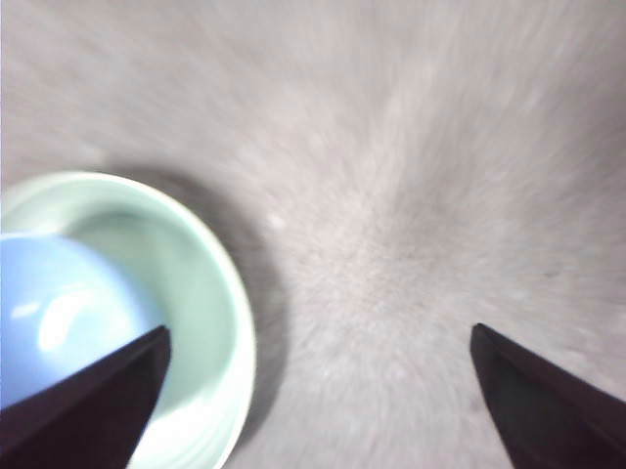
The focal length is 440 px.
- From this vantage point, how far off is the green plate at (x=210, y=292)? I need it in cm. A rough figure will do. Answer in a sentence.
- From the viewpoint of this photo, the green plate at (x=210, y=292) is 24 cm away.
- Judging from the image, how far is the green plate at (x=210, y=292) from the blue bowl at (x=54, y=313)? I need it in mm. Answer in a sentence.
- The distance from the green plate at (x=210, y=292) to the blue bowl at (x=54, y=313) is 93 mm.
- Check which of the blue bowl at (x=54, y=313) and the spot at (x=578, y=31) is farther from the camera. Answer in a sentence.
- Of the blue bowl at (x=54, y=313) and the spot at (x=578, y=31), the camera is farther from the blue bowl at (x=54, y=313).
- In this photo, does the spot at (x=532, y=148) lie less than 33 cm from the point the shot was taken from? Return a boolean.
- true
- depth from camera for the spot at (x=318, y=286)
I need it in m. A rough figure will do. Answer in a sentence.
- The estimated depth of the spot at (x=318, y=286) from the camera is 0.24 m.
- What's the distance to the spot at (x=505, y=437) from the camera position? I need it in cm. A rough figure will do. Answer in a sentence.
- Relative to the camera, the spot at (x=505, y=437) sits at a depth of 10 cm.
